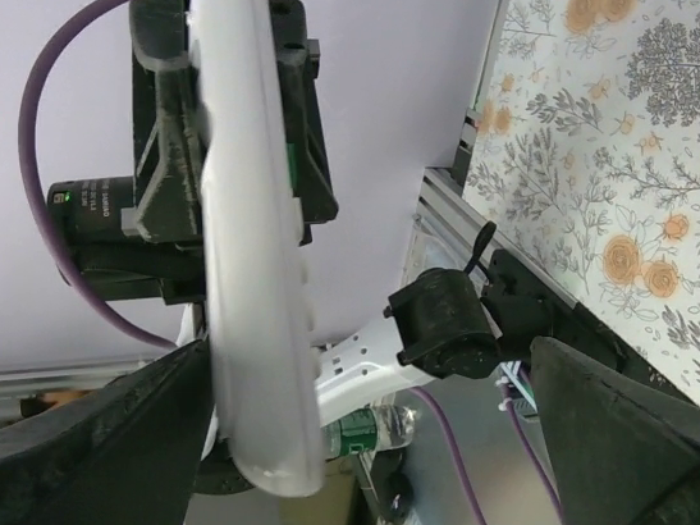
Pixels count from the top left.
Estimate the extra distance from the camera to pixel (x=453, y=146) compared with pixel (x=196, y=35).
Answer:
About 61 centimetres.
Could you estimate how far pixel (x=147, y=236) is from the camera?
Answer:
About 20 centimetres.
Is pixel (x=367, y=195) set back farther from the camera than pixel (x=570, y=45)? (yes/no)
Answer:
Yes.
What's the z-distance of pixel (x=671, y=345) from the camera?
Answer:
About 39 centimetres.
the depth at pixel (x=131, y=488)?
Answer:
About 10 centimetres.
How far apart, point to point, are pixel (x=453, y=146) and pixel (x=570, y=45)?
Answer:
About 28 centimetres.
